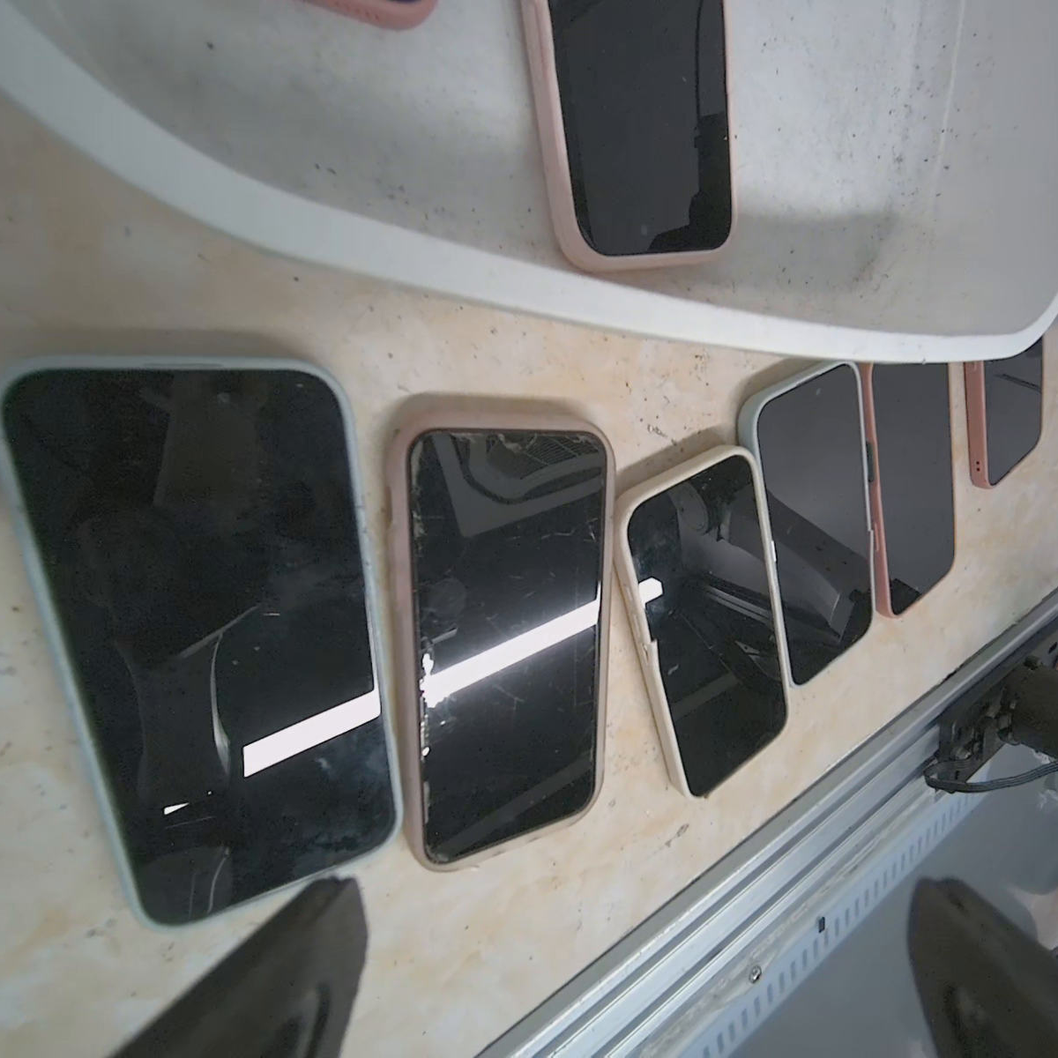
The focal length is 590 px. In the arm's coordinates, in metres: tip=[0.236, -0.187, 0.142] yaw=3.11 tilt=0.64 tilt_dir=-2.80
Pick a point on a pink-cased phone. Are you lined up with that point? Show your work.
Pink-cased phone: pixel (541, 71)
Spot straight below the gripper: (396, 638)
Error right in the image ≈ 0.053 m
Error up in the image ≈ 0.160 m
Image right, in the arm's axes = (cos(yaw), sin(yaw)) = (cos(3.11), sin(3.11)) = (-1.000, 0.032)
Image up, in the arm's axes = (-sin(yaw), cos(yaw)) = (-0.032, -1.000)
Move = error right * image right + error up * image up = 0.053 * (-1.000, 0.032) + 0.160 * (-0.032, -1.000) = (-0.058, -0.158) m
New position = tip + move = (0.236, -0.187) + (-0.058, -0.158) = (0.178, -0.345) m
Distance to move = sqrt((-0.058)^2 + (-0.158)^2) = 0.168 m
Lined up (within 0.02 m)? 0.168 >= 0.02, so no
